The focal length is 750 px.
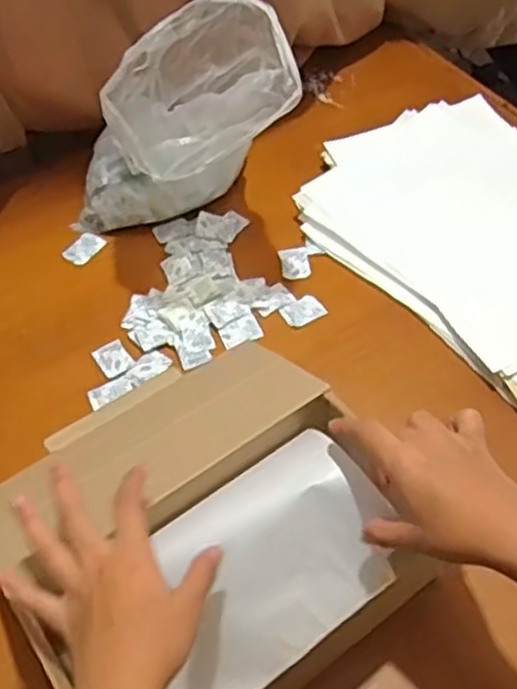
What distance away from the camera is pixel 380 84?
3.098ft

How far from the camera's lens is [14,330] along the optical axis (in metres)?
0.75

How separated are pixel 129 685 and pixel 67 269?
490 millimetres

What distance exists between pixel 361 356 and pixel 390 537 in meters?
0.27

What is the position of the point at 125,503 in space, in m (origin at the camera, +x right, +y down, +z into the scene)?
(-0.084, 0.100, 0.477)

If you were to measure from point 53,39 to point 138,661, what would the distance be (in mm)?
624

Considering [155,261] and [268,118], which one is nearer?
[268,118]

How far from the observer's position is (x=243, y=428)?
56.1cm

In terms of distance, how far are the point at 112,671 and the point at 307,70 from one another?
0.82m

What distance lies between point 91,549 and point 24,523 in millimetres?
48

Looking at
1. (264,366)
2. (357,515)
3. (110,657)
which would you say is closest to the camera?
(110,657)

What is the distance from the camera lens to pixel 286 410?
0.56 m

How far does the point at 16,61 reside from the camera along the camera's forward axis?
75.2 centimetres

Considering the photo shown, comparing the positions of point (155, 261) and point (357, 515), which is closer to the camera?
point (357, 515)

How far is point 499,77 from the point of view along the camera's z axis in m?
2.05

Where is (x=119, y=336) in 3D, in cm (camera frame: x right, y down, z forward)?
(-13.6, -0.8, 73.2)

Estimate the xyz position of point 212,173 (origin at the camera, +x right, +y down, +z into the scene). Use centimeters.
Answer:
(-4.9, -18.3, 79.2)

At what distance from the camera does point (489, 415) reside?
666 mm

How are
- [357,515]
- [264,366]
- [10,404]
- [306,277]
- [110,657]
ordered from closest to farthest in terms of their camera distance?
1. [110,657]
2. [357,515]
3. [264,366]
4. [10,404]
5. [306,277]

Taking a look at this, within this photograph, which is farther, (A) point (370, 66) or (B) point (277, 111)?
(A) point (370, 66)

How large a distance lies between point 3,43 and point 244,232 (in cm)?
30.4

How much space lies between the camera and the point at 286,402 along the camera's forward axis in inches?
22.41

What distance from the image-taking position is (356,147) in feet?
2.80
